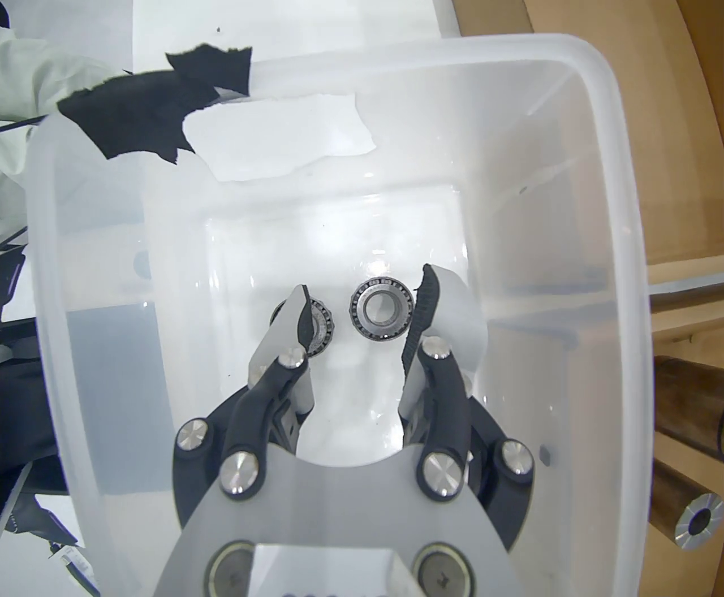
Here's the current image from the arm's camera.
Could you estimate how far the white label seen at (281, 142) is from the camera?
0.111 m.
I need the actual distance from the white label seen at (281, 142) to the surface at (307, 113), not the on-screen one.
0.020 m.
Find the depth of the surface at (582, 281).
0.092 m.
Looking at this photo, what's the depth of the surface at (307, 113)?
0.096 m.
Identify the one closer to the camera: the surface at (376, 234) or the surface at (486, 172).
The surface at (486, 172).
What's the z-distance of the surface at (577, 517) from the camera?
0.099 m.
Give me the depth of the surface at (503, 17).
0.118 m.
Guess how far the surface at (546, 452) is from the lens.
0.121 m.
